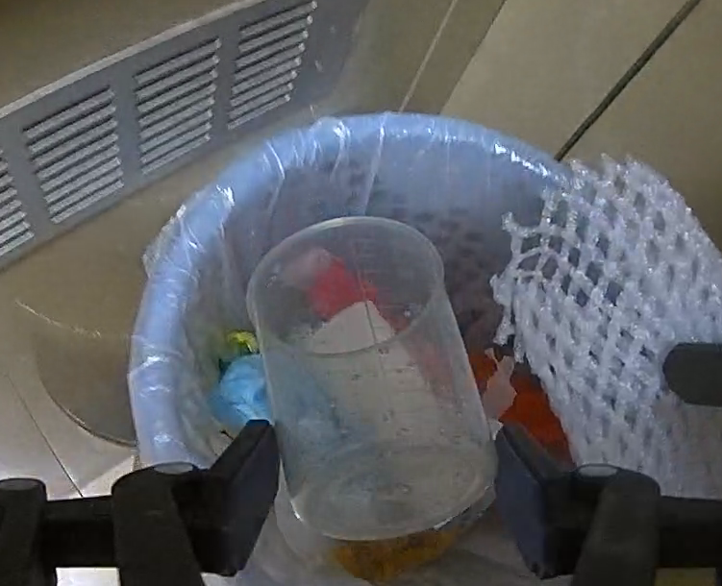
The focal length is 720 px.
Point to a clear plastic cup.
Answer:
(370, 368)

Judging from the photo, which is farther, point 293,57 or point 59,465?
point 59,465

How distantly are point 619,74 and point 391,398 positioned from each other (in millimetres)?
217

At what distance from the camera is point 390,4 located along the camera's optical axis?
0.252 m

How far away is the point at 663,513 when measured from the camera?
0.090m

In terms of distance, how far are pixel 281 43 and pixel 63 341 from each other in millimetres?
176

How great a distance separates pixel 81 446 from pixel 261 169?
0.278 m

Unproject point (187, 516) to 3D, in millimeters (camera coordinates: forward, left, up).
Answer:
(101, 26, -33)

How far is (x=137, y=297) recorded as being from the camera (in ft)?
1.077

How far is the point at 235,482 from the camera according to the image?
113 millimetres

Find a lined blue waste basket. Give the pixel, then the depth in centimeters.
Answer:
[178,272], 26.7 centimeters

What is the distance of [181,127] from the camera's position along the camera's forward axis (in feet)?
0.769

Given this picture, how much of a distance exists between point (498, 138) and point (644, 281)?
0.467 feet

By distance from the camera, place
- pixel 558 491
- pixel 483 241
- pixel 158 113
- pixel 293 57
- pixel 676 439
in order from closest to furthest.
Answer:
pixel 558 491
pixel 676 439
pixel 158 113
pixel 293 57
pixel 483 241

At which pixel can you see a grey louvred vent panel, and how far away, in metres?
(72, 166), 0.211 metres

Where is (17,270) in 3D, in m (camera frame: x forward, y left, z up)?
(0.238, 0.124, 0.007)

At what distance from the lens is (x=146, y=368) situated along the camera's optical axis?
25.2 cm

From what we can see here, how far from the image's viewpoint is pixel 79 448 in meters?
0.464

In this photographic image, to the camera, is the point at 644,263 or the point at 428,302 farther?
the point at 644,263

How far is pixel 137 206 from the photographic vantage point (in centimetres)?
26.1
